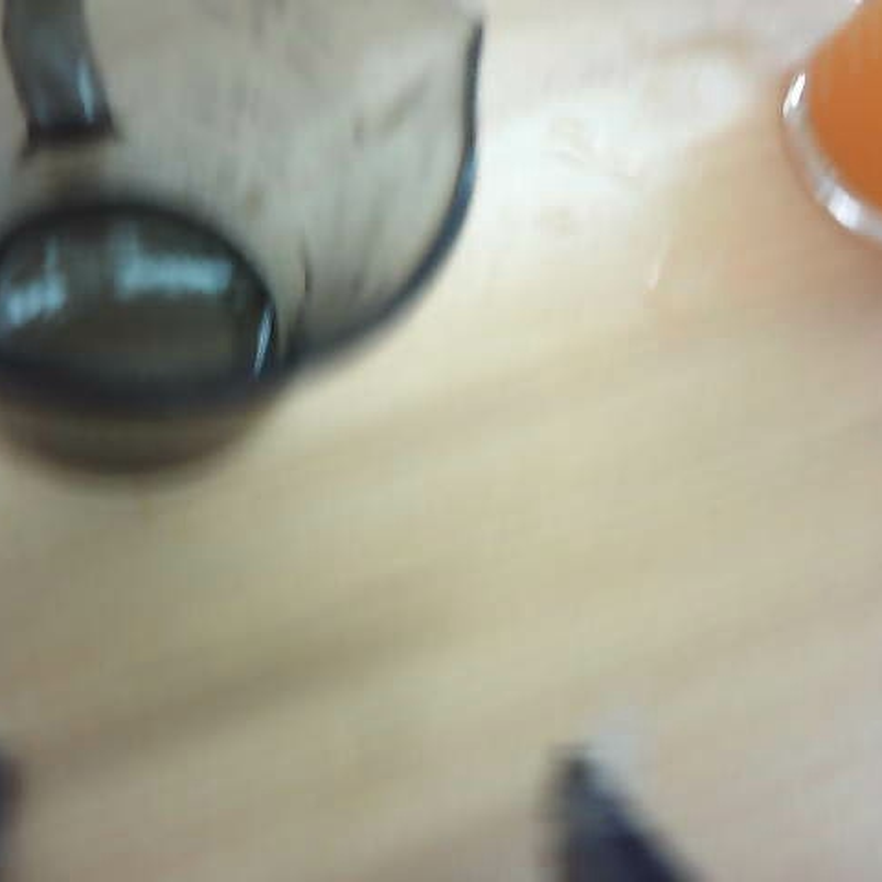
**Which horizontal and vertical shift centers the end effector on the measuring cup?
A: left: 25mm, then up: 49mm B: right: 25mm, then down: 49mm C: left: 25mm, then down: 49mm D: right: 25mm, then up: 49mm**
A

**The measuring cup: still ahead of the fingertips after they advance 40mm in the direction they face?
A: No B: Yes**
B

